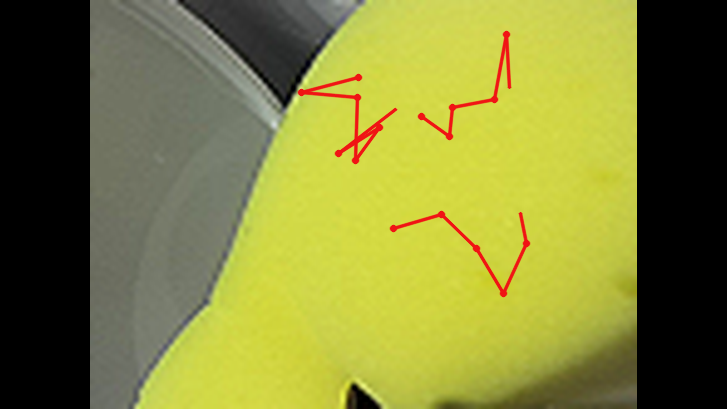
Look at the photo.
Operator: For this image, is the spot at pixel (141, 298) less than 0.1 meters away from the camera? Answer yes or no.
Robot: no
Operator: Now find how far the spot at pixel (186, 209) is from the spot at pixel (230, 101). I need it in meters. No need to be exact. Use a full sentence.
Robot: The straight-line distance between the spot at pixel (230, 101) and the spot at pixel (186, 209) is 0.10 meters.
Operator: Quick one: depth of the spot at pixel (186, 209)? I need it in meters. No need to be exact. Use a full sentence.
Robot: The camera is separated from the spot at pixel (186, 209) by 0.35 meters.
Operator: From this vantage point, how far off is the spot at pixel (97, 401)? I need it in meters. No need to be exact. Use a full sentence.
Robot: The distance between the lens and the spot at pixel (97, 401) is 0.36 meters.
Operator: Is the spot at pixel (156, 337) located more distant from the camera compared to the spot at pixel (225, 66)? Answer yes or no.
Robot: yes
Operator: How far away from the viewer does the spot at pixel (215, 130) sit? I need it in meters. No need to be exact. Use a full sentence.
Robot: Measured from the camera, the spot at pixel (215, 130) is 0.34 meters away.
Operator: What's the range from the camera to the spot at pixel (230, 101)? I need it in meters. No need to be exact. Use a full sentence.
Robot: The distance between the lens and the spot at pixel (230, 101) is 0.33 meters.
